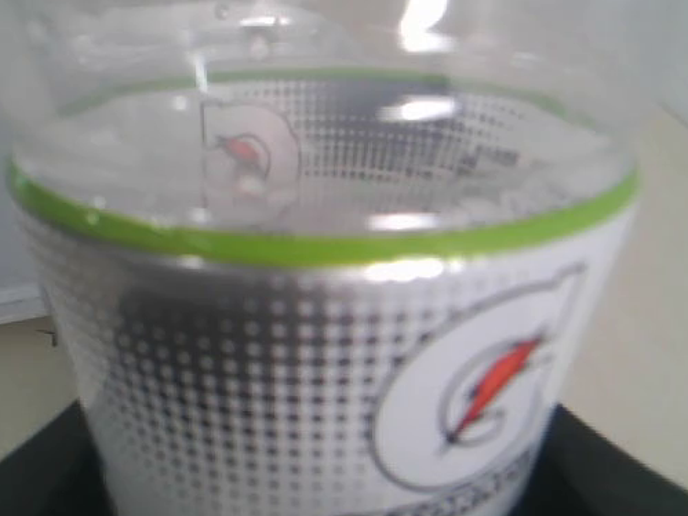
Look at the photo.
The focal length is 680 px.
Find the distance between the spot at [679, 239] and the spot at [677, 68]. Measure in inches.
roughly 5.2 in
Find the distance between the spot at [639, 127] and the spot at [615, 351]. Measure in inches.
roughly 7.7 in
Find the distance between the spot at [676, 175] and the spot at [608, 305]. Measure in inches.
roughly 5.7 in
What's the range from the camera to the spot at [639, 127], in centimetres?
roughly 43.1 cm
